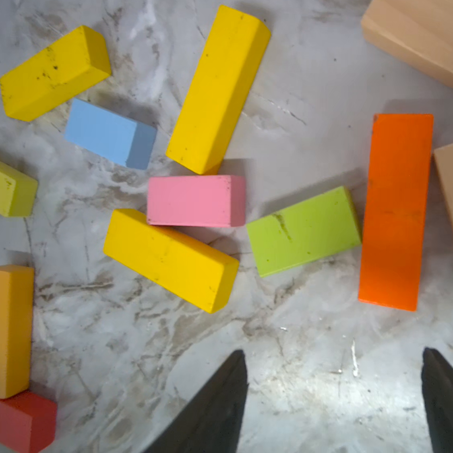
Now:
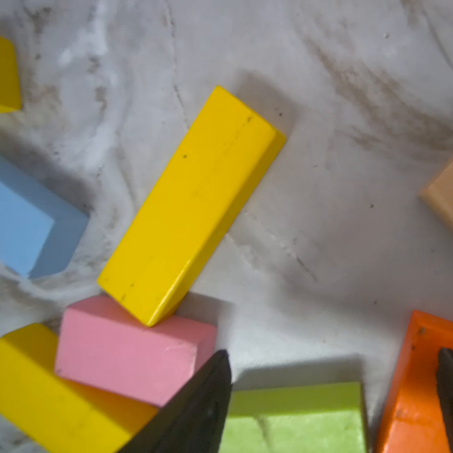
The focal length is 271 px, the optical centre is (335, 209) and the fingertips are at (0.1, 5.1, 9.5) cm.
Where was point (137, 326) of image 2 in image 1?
[193, 175]
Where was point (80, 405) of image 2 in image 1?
[164, 239]
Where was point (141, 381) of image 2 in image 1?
[200, 213]
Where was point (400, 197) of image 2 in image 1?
[354, 47]
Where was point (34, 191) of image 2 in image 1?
[124, 114]
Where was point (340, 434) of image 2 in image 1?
[333, 206]
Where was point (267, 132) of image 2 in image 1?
[255, 21]
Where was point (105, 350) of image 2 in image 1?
[175, 197]
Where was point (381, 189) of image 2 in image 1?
[339, 45]
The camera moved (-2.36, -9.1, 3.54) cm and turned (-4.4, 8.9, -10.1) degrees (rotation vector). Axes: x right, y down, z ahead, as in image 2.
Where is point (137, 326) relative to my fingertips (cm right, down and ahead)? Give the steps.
Same point in image 1: (193, 175)
Lens distortion: small
Corrected for the turn = (193, 175) rotated by (4.4, -8.9, 10.1) degrees = (143, 118)
Shift in y = 118 - 326 = -208 px
Pixels from centre = 118 - 209 = -91 px
Depth = (focal length × move down - pixels from centre × move ahead) / shift = (271 × (-9.1) - (-91) × 3.54) / (-208) = (-2466.1 - (-322.14)) / (-208) = -2143.96 / (-208) = 10.3 cm
Right of the camera ≈ -7.5 cm
Down from the camera ≈ 4.1 cm
From the fingertips = (right, down, depth) - fingertips = (-7.5, 4.1, 10.3) - (0.1, 5.1, 9.5) = (-7.6, -1.0, 0.8) cm
Between the fingers? no
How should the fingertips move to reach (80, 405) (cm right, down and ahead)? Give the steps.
Same point in image 1: (164, 239)
Lens distortion: small
Corrected for the turn = (164, 239) rotated by (4.4, -8.9, 10.1) degrees = (97, 182)
Shift in y = 182 - 405 = -223 px
Pixels from centre = 182 - 209 = -27 px
Depth = (focal length × move down - pixels from centre × move ahead) / shift = (271 × (-9.1) - (-27) × 3.54) / (-223) = (-2466.1 - (-95.58)) / (-223) = -2370.52 / (-223) = 10.6 cm
Right of the camera ≈ -10.0 cm
Down from the camera ≈ 7.2 cm
From the fingertips = (right, down, depth) - fingertips = (-10.0, 7.2, 10.6) - (0.1, 5.1, 9.5) = (-10.1, 2.1, 1.1) cm
Between the fingers? no
